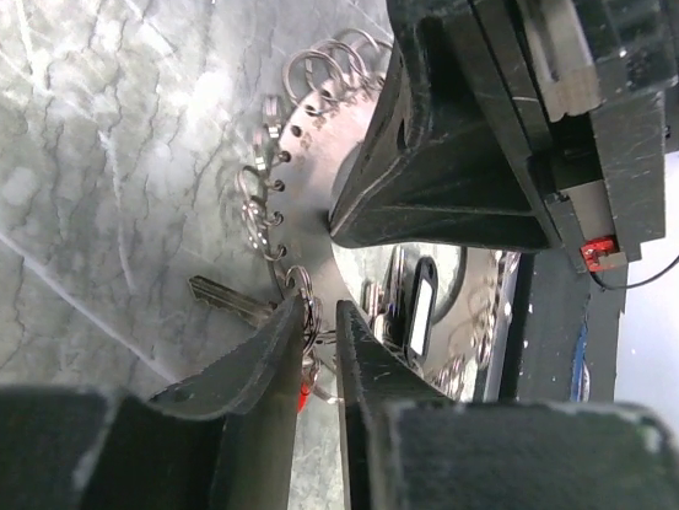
i need the depth for point x=273, y=280 16.9 cm
i need the depth for point x=227, y=128 16.2 cm
i need the depth for point x=122, y=278 13.7 cm
i need the depth for point x=388, y=266 20.6 cm
